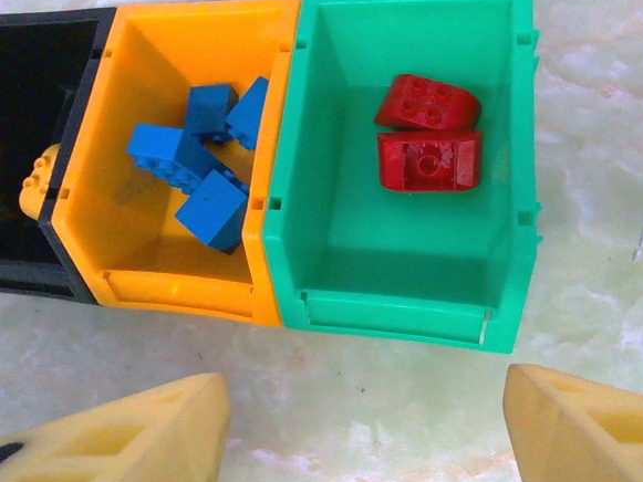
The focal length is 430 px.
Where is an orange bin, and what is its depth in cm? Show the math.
Location: (138, 259)
Endpoints: (164, 309), (182, 3)
Span in pixels = sqrt((182 - 164)^2 + (309 - 3)^2) = 307 px
Physical span ≈ 18.1 cm
Depth = focal length * physical span / span in pixels = 430 * 18.1 / 307 = 25.4 cm
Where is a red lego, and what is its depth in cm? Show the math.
Location: (432, 159)
Endpoints: (380, 162), (481, 159)
Span in pixels = sqrt((481 - 380)^2 + (162 - 159)^2) = 101 px
Physical span ≈ 5.8 cm
Depth = focal length * physical span / span in pixels = 430 * 5.8 / 101 = 24.7 cm
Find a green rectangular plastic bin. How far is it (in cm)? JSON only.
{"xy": [370, 261], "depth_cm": 26.6}
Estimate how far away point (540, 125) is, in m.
0.272
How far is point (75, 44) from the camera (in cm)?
29.1
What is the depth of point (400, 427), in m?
0.241
